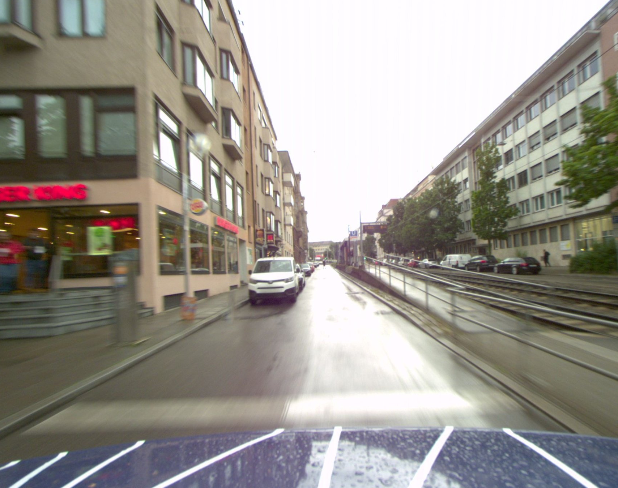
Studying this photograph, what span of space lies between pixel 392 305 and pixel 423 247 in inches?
2194

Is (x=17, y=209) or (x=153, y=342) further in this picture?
(x=17, y=209)

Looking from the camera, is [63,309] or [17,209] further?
[17,209]

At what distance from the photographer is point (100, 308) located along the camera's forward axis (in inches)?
355

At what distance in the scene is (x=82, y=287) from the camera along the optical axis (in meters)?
10.2

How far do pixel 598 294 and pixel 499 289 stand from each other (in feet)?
13.3

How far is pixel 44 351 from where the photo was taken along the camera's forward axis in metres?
6.81

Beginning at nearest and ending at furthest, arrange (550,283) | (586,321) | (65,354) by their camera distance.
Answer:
(65,354) → (586,321) → (550,283)

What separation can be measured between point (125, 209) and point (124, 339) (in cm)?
538

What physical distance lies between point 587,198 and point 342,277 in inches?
732

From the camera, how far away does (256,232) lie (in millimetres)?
25405

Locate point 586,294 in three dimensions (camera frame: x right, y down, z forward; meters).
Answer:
(10.59, 1.91, 11.48)

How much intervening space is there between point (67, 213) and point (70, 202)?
54.0 inches

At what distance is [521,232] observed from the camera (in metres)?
34.2

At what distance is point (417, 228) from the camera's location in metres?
48.0

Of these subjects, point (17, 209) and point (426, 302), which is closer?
point (426, 302)

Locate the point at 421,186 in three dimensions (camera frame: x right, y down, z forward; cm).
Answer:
(2650, -1328, 7523)

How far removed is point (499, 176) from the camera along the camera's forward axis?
34.5m

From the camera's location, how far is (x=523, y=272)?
23.5 metres

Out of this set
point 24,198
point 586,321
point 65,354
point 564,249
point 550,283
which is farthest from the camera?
point 564,249

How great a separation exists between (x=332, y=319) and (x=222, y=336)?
9.64 ft

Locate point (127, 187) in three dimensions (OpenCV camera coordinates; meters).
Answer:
(-5.28, -1.63, 10.41)

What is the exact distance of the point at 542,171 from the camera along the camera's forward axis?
1191 inches
